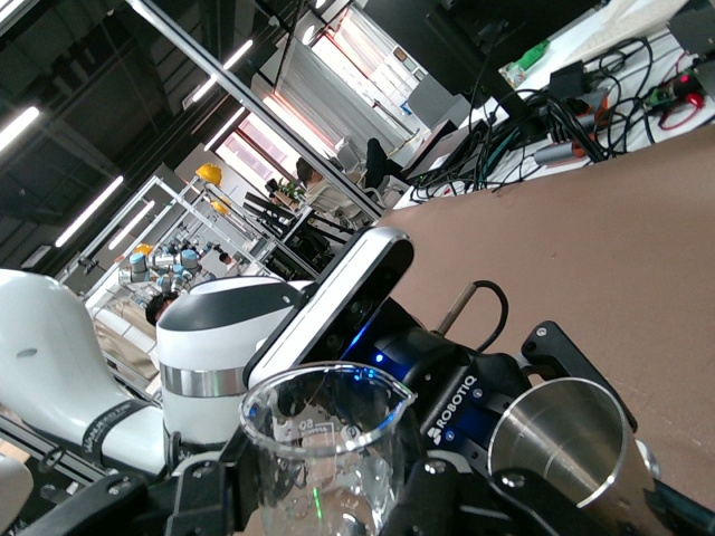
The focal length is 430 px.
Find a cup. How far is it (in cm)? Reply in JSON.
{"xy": [321, 421], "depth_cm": 16.1}
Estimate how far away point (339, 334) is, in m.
0.232
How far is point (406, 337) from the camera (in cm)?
26.2
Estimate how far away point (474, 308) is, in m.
0.622
